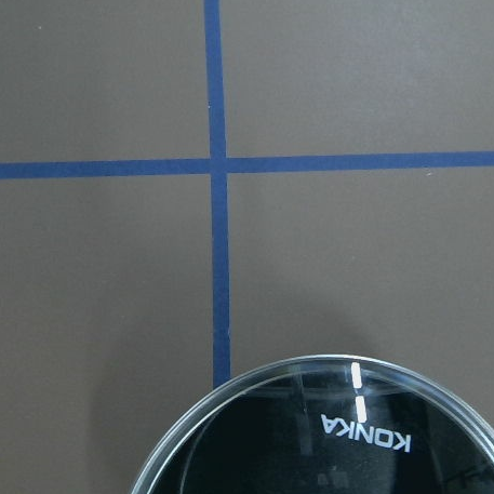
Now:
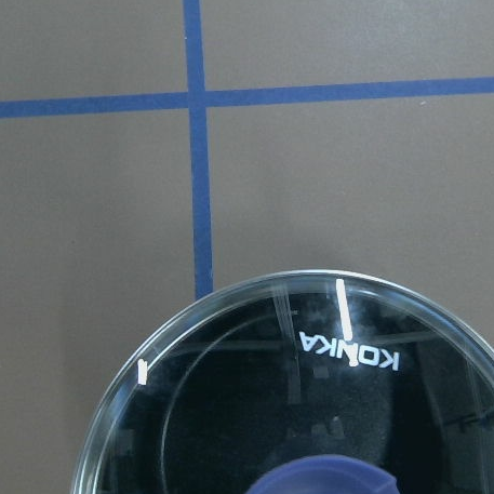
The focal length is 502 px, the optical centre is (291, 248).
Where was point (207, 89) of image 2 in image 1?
[228, 156]
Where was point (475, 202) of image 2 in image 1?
[476, 269]
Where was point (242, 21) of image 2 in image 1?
[262, 92]
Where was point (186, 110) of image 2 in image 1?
[208, 176]
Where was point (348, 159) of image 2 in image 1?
[359, 226]
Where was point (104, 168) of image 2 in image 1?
[129, 228]
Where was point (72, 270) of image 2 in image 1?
[97, 326]
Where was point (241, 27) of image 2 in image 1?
[261, 98]
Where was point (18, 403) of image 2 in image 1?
[43, 452]
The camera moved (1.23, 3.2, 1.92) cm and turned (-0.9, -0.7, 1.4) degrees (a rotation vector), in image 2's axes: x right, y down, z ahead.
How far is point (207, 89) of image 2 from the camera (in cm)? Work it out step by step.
Match in image 1: (228, 156)
Lens distortion: small
With the camera's turn undone = (228, 156) rotated by (0.9, 0.7, -1.4) degrees = (232, 149)
Parallax in y = 149 - 89 = 60 px
Pixels from centre = 149 - 248 = -99 px
Depth = (focal length × move down - pixels from centre × move ahead) / parallax = (502 × 3.2 - (-99) × 1.92) / 60 = (1606.4 - (-190.08)) / 60 = 1796.48 / 60 = 29.9 cm
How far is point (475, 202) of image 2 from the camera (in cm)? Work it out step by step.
Match in image 1: (476, 269)
Lens distortion: small
With the camera's turn undone = (476, 269) rotated by (0.9, 0.7, -1.4) degrees = (483, 257)
Parallax in y = 257 - 202 = 55 px
Pixels from centre = 257 - 248 = 9 px
Depth = (focal length × move down - pixels from centre × move ahead) / parallax = (502 × 3.2 - 9 × 1.92) / 55 = (1606.4 - 17.28) / 55 = 1589.12 / 55 = 28.9 cm
